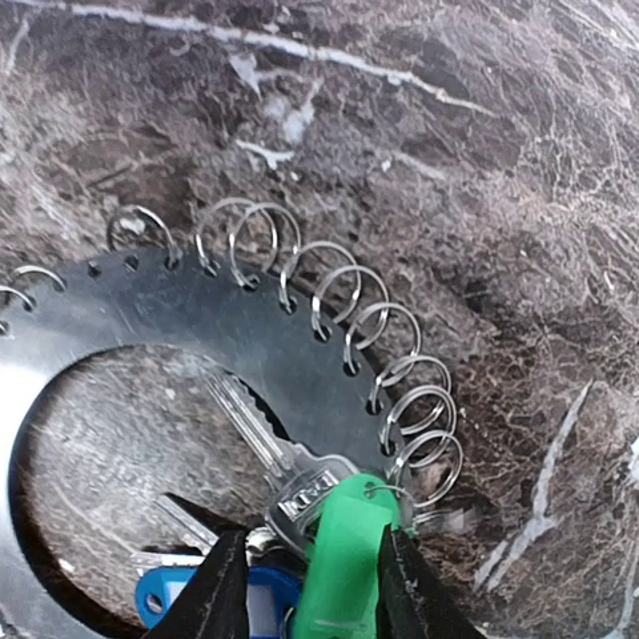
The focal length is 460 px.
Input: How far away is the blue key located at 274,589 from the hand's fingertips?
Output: About 1.6cm straight-line.
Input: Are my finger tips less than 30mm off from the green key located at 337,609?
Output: yes
